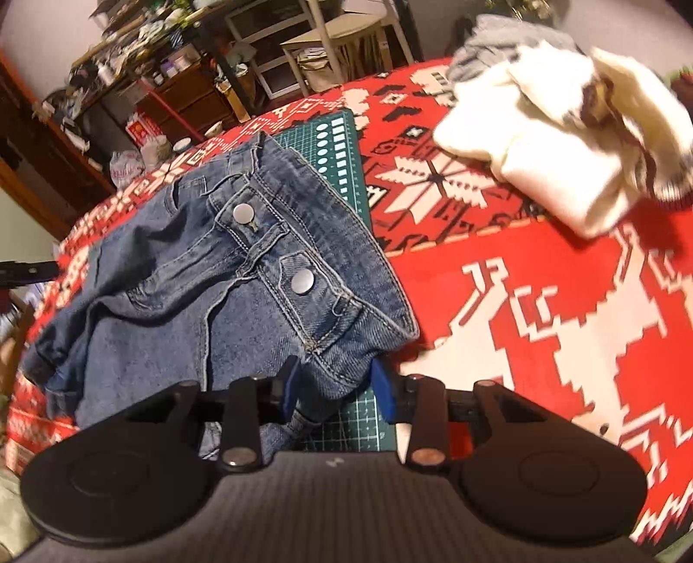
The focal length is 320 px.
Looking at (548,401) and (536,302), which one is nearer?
(548,401)

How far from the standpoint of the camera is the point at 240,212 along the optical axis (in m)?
0.241

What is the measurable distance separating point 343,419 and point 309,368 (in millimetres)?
32

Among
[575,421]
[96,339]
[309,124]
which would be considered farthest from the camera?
[309,124]

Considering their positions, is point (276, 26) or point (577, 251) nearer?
point (577, 251)

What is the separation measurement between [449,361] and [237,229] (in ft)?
0.589

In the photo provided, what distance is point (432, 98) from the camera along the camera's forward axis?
30.2 centimetres

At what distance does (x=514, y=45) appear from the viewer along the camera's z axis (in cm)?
22.8

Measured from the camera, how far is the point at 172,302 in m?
0.232

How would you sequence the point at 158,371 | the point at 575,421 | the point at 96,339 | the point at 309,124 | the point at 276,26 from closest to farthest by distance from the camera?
the point at 575,421, the point at 158,371, the point at 96,339, the point at 309,124, the point at 276,26

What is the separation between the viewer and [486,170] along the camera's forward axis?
0.720ft

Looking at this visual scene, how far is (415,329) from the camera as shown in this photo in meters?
0.149

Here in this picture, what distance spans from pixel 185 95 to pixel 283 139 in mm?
1654

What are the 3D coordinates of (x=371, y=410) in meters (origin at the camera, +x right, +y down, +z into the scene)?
(0.019, 0.064, 0.154)

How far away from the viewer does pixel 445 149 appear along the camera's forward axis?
23.8 centimetres

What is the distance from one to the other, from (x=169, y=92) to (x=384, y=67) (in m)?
1.218

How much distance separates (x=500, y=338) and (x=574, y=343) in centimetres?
4.5

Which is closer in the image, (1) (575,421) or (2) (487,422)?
(2) (487,422)

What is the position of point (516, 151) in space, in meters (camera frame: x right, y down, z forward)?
(0.126, -0.092, 0.182)

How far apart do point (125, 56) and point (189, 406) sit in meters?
2.091

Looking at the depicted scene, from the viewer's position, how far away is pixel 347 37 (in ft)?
2.780

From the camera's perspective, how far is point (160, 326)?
231 mm

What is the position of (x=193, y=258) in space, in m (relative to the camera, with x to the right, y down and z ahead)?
(-0.116, -0.022, 0.248)
